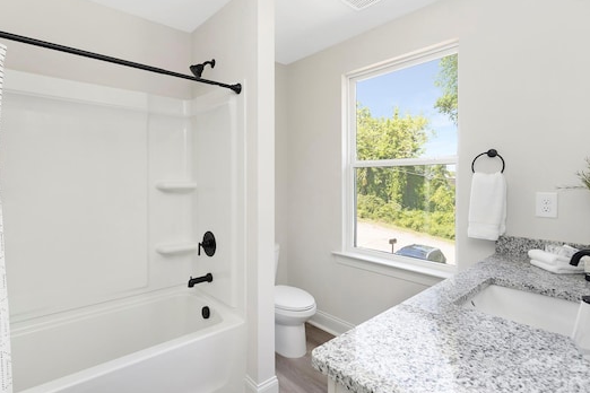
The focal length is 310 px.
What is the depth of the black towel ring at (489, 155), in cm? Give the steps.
Endpoints: (471, 162), (505, 161)
Actual size ≈ 19.0 cm
Apparent size = sqrt((505 - 471)^2 + (162 - 161)^2) = 34 px
Depth = focal length * actual size / apparent size = 310 * 19.0 / 34 = 173.2 cm
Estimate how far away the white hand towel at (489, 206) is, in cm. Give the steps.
Endpoints: (488, 173), (486, 239)
Actual size ≈ 36.1 cm
Apparent size = sqrt((488 - 486)^2 + (239 - 173)^2) = 66 px
Depth = focal length * actual size / apparent size = 310 * 36.1 / 66 = 169.6 cm
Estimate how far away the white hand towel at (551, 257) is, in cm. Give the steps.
Endpoints: (527, 252), (569, 262)
Actual size ≈ 19.4 cm
Apparent size = sqrt((569 - 527)^2 + (262 - 252)^2) = 43 px
Depth = focal length * actual size / apparent size = 310 * 19.4 / 43 = 139.9 cm
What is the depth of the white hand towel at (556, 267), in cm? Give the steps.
Endpoints: (529, 263), (583, 272)
Actual size ≈ 23.2 cm
Apparent size = sqrt((583 - 529)^2 + (272 - 263)^2) = 55 px
Depth = focal length * actual size / apparent size = 310 * 23.2 / 55 = 130.8 cm
